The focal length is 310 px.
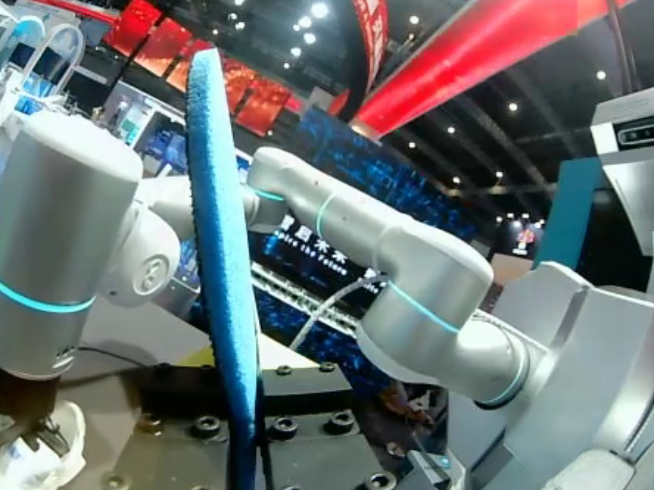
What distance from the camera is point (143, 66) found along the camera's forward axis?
467.5 cm

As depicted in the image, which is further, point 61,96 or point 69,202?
point 61,96

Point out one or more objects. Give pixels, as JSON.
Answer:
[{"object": "insole", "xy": [220, 284]}]

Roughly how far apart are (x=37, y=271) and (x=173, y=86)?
6461mm

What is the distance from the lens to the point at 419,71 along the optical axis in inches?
162.80

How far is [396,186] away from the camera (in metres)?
2.62

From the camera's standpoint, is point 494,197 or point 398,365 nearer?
point 398,365

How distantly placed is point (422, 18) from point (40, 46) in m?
6.38

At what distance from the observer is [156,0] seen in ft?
14.33

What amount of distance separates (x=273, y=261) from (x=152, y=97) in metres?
4.84

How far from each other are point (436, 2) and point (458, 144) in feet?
11.69

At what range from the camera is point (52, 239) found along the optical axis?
0.12 metres

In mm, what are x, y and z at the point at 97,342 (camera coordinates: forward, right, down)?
(551, -510, 241)

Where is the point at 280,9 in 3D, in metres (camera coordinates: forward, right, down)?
(4.314, -0.593, -4.129)

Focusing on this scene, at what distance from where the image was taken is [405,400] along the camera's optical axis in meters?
3.17

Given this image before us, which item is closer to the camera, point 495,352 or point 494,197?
point 495,352

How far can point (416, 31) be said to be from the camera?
4.13 m

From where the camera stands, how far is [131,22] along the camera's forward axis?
14.051 ft
